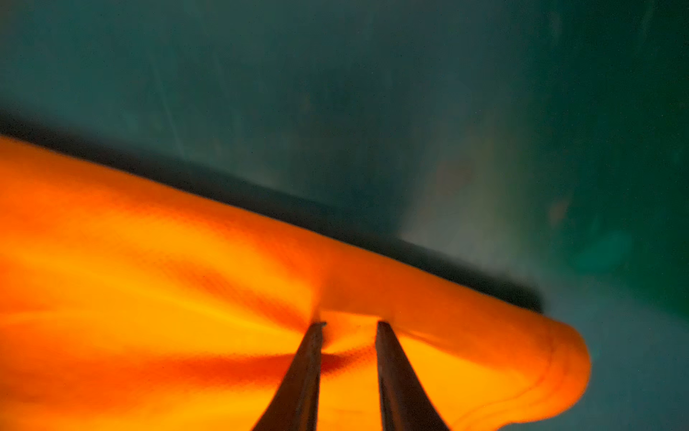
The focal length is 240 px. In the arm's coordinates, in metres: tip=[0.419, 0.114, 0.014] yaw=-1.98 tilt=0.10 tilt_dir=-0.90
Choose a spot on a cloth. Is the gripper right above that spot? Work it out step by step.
Cloth: at (163, 293)
Spot straight below the gripper: (342, 340)
Error right in the picture ≈ -0.056 m
Error up in the picture ≈ 0.028 m
Picture right, in the arm's axes = (cos(yaw), sin(yaw)) = (cos(-1.98), sin(-1.98)) = (-0.398, -0.917)
Picture up, in the arm's axes = (-sin(yaw), cos(yaw)) = (0.917, -0.398)
Move = error right × picture right + error up × picture up = -0.056 × (-0.398, -0.917) + 0.028 × (0.917, -0.398) = (0.048, 0.040) m
New position = tip + move = (0.419, 0.114) + (0.048, 0.040) = (0.467, 0.154) m
Length of the move = √(0.048² + 0.040²) = 0.062 m
Lined up (within 0.02 m)? 0.062 ≥ 0.02, so no
